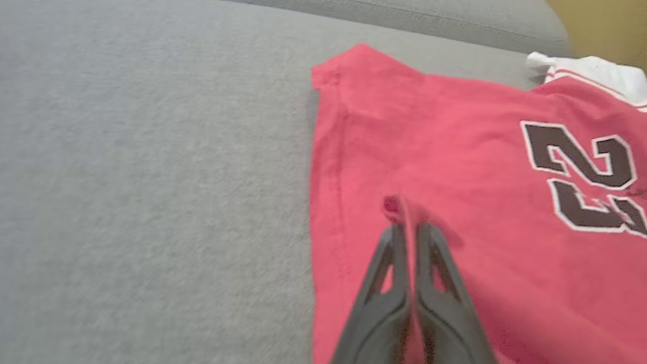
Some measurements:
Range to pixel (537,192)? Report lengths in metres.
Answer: 0.233 m
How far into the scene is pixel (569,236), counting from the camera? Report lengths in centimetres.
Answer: 21.5 cm
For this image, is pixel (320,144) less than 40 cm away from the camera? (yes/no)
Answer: Yes
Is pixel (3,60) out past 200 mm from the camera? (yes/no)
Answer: Yes
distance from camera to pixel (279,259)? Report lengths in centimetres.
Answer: 20.0 cm
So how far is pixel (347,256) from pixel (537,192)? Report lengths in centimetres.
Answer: 12.3 cm
